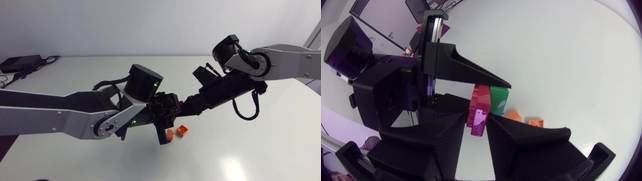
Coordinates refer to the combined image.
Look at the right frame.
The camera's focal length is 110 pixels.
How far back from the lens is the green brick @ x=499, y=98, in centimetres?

Around 10.9 centimeters

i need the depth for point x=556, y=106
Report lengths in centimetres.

Around 19.6 centimeters

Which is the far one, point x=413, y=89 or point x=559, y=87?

Point x=559, y=87

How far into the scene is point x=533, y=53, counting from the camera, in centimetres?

Around 27.3 centimeters

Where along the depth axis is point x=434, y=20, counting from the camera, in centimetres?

Around 9.6 centimeters

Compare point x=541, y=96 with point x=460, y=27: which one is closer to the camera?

Point x=541, y=96

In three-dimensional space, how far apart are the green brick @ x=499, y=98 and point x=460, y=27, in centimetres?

Around 55.5 centimeters

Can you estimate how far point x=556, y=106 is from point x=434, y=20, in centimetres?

Around 25.9 centimeters

